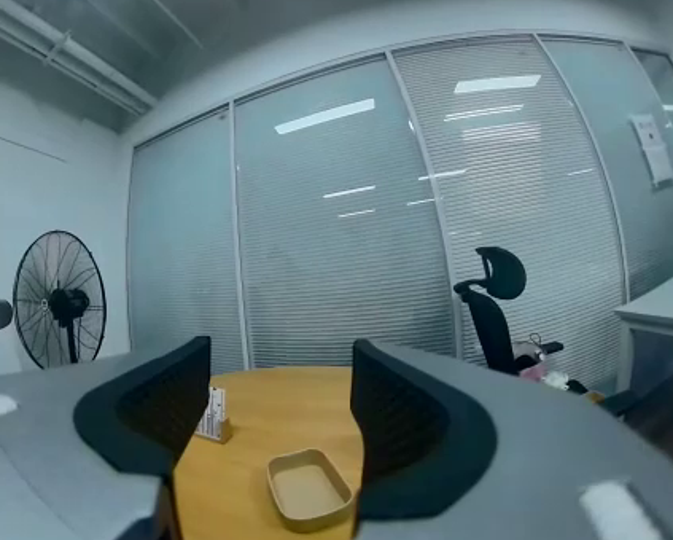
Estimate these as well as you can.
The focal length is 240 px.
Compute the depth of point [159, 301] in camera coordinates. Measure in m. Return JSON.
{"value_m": 1.38}
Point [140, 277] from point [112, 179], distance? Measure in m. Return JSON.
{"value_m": 0.99}
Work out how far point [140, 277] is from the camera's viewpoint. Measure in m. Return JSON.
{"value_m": 1.41}
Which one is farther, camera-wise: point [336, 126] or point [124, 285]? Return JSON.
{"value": "point [124, 285]"}
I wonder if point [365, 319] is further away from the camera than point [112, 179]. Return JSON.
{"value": false}
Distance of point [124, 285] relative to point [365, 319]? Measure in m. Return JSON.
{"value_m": 1.79}
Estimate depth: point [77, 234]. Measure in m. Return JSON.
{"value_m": 1.15}
